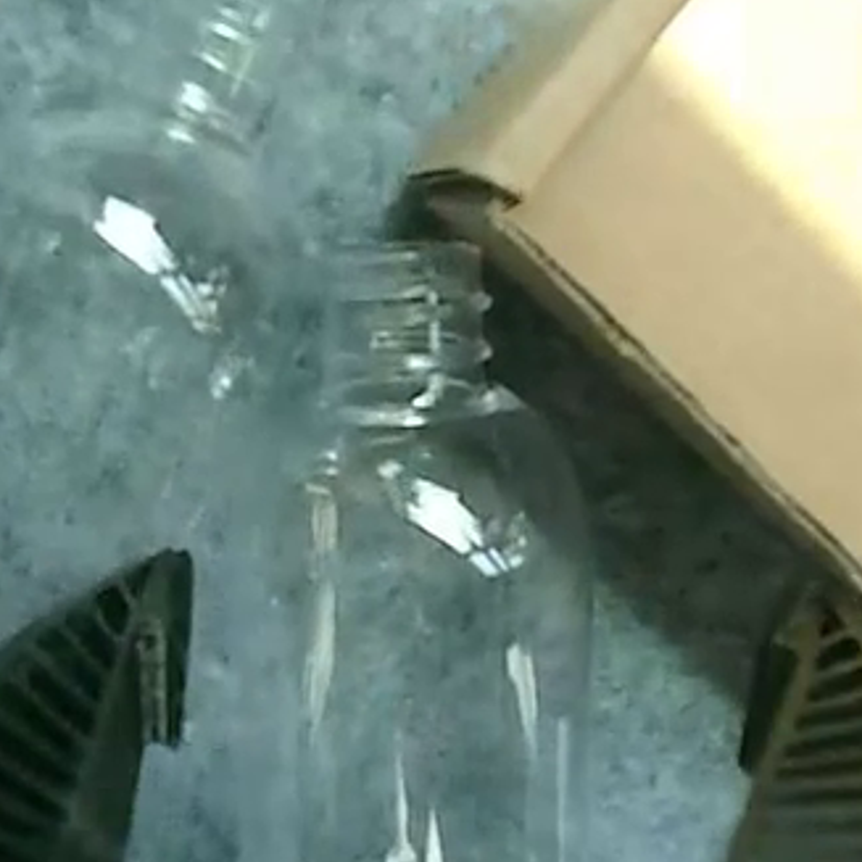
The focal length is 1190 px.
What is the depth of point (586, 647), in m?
0.157
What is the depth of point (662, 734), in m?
0.159
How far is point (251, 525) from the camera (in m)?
0.154
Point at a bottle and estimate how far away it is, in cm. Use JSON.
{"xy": [420, 839], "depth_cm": 16.1}
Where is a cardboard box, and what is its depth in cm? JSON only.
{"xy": [802, 154], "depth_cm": 14.7}
